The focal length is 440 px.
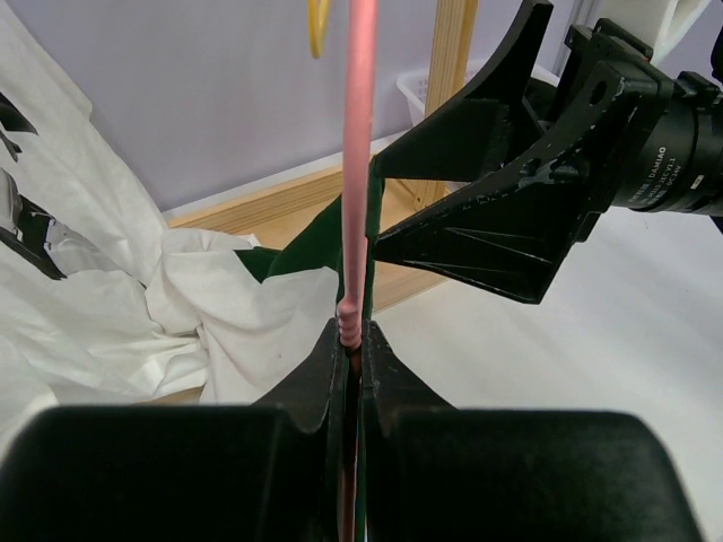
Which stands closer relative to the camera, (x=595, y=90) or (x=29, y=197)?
(x=595, y=90)

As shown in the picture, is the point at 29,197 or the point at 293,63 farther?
the point at 293,63

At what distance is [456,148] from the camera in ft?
0.852

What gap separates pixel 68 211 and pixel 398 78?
0.550 meters

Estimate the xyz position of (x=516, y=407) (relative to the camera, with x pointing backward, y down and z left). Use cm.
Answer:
(-46.4, 14.0, -16.3)

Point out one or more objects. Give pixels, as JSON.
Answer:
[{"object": "pink hanger", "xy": [358, 168]}]

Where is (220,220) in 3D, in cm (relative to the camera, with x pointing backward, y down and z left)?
(-61.1, -7.6, 19.8)

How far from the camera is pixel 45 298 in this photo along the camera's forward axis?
12.14 inches

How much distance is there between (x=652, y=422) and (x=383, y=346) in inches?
18.39

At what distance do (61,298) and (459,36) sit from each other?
1.440 ft

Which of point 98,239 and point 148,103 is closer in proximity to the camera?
point 98,239

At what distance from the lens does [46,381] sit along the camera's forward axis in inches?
11.86

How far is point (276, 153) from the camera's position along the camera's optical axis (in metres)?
0.724

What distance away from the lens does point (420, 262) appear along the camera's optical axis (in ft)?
0.686

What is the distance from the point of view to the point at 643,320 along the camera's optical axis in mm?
539

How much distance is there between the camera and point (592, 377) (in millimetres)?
486

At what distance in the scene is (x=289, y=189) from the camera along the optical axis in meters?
0.638

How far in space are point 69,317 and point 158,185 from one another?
371mm
